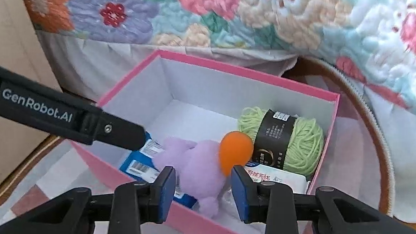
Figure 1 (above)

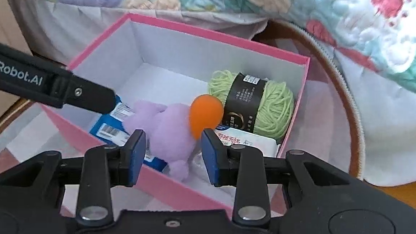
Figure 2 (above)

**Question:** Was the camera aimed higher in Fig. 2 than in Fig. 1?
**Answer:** no

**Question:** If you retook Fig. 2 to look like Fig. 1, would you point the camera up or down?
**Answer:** up

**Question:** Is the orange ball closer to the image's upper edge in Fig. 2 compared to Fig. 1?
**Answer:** yes

